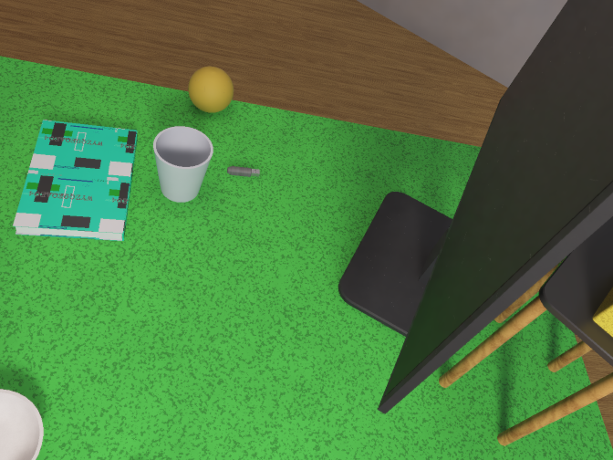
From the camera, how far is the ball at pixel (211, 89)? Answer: It's roughly 29.8 inches from the lens.
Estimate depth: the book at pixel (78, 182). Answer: The depth is 25.8 inches.
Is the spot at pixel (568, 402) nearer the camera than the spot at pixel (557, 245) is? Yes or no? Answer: No
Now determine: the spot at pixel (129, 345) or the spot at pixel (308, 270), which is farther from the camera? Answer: The farther one is the spot at pixel (308, 270).
